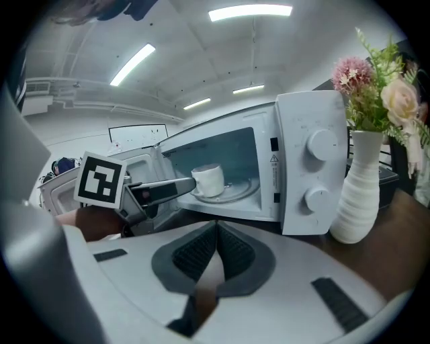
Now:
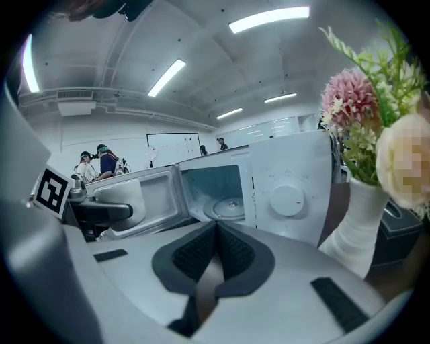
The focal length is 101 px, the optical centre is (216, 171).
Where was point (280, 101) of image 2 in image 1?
[248, 92]
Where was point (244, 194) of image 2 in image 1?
[260, 160]
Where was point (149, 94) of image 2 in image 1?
[111, 83]
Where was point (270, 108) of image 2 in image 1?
[238, 99]
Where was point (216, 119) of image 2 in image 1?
[183, 110]
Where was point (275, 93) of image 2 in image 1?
[243, 84]
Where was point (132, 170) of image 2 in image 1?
hidden
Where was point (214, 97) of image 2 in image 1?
[181, 87]
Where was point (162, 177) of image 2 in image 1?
[139, 162]
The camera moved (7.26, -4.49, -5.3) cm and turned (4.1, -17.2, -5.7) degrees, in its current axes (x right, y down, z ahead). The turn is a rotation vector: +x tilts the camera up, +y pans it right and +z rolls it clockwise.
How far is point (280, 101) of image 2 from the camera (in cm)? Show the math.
Match in image 1: (248, 92)
Lens distortion: too large to triangulate
Depth by eye ≈ 343.9 cm
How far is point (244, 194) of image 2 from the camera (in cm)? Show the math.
Match in image 1: (260, 160)
Lens distortion: small
Without the rotation = (260, 160) rotated by (-4.1, 17.2, 5.7) degrees = (303, 173)
Disparity in x = 303 - 244 = 59 px
Pixels from centre = 303 - 216 = 87 px
Depth = (focal length × move right - pixels from centre × move ahead) / disparity = (101 × 7.26 - 87 × (-5.3)) / 59 = (733.26 - (-461.1)) / 59 = 1194.36 / 59 = 20.2 cm
